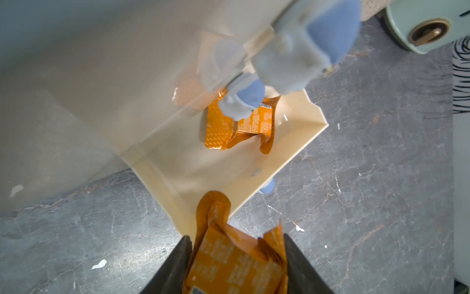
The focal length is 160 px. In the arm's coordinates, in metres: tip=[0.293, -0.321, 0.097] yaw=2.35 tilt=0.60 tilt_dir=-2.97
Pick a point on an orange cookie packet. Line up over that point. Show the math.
Orange cookie packet: pixel (229, 265)
Going straight down, the gripper lands at: (233, 241)
Error right in the picture ≈ -0.010 m
Error up in the picture ≈ 0.001 m
Picture right, in the arm's axes = (cos(yaw), sin(yaw)) = (cos(2.35), sin(2.35)) = (-0.703, 0.711)
Picture up, in the arm's axes = (-sin(yaw), cos(yaw)) = (-0.711, -0.703)
Move = error right × picture right + error up × picture up = -0.010 × (-0.703, 0.711) + 0.001 × (-0.711, -0.703) = (0.006, -0.008) m
Target = tip + move = (0.293, -0.321) + (0.006, -0.008) = (0.299, -0.329) m
Distance to move = √(0.006² + (-0.008)²) = 0.010 m
Already lined up (within 0.02 m)? 0.010 < 0.02, so yes
